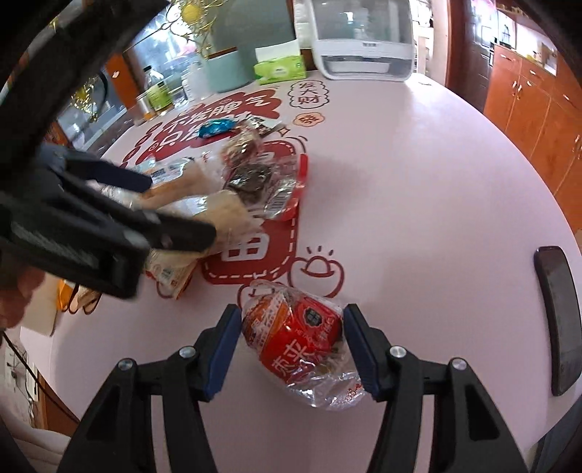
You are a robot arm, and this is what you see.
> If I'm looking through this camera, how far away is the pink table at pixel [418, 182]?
20.0 cm.
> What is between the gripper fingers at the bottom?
A clear-wrapped packet with reddish contents is between the gripper fingers.
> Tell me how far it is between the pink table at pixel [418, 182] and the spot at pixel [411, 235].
7.4 cm.
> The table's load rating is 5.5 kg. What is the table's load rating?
The table's load rating is 5.5 kg.
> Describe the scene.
A pale pinkish table with dark red swirling patterns fills most of the view, with several clear-wrapped packets lying on it. Black gripper fingers reach in around a packet with reddish contents, and a hand and a blurry black object are at the left. More items stand at the far end of the table, with wooden furniture in the background.
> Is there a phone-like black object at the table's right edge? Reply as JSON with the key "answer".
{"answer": "yes"}
